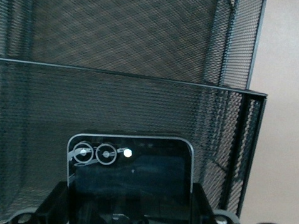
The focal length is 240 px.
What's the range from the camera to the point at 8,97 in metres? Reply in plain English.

Approximately 0.270 meters.

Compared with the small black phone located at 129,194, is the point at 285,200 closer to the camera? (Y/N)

N

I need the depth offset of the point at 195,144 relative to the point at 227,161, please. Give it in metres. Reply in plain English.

0.101 meters.

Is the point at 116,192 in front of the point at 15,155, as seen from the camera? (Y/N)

Y

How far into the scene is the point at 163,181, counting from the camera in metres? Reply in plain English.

I'd say 0.137 meters.

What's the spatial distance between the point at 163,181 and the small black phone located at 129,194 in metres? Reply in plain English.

They're about 0.021 meters apart.

